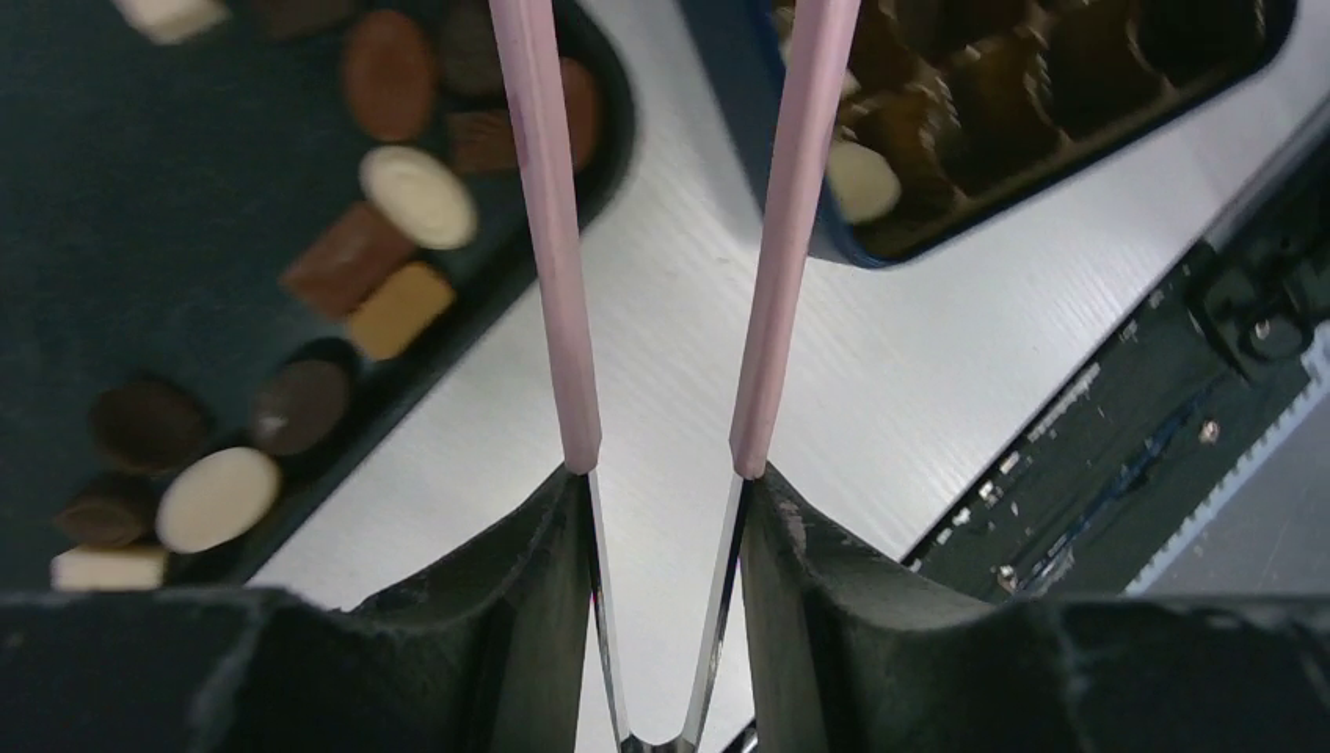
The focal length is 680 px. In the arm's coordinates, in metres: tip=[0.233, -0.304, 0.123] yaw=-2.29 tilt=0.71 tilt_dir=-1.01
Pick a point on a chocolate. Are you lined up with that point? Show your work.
Chocolate: at (363, 247)
Where the gripper would land if lowered straight down: (597, 368)
Offset right in the image ≈ -0.076 m
Offset up in the image ≈ 0.045 m
Image right, in the arm's axes = (cos(yaw), sin(yaw)) = (cos(-2.29), sin(-2.29)) = (-0.659, -0.752)
Image up, in the arm's axes = (-sin(yaw), cos(yaw)) = (0.752, -0.659)
Move = offset right × image right + offset up × image up = -0.076 × (-0.659, -0.752) + 0.045 × (0.752, -0.659) = (0.084, 0.027) m
Goal = tip + move = (0.233, -0.304) + (0.084, 0.027) = (0.317, -0.277) m
Distance to move = √(0.084² + 0.027²) = 0.088 m
Lined up (within 0.02 m)? 0.088 ≥ 0.02, so no
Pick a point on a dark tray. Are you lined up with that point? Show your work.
Dark tray: at (187, 148)
Where the gripper would land if lowered straight down: (597, 368)
Offset right in the image ≈ -0.126 m
Offset up in the image ≈ 0.076 m
Image right, in the arm's axes = (cos(yaw), sin(yaw)) = (cos(-2.29), sin(-2.29)) = (-0.659, -0.752)
Image up, in the arm's axes = (-sin(yaw), cos(yaw)) = (0.752, -0.659)
Move = offset right × image right + offset up × image up = -0.126 × (-0.659, -0.752) + 0.076 × (0.752, -0.659) = (0.140, 0.045) m
Goal = tip + move = (0.233, -0.304) + (0.140, 0.045) = (0.373, -0.259) m
Distance to move = √(0.140² + 0.045²) = 0.147 m
Lined up (within 0.02 m)? 0.147 ≥ 0.02, so no
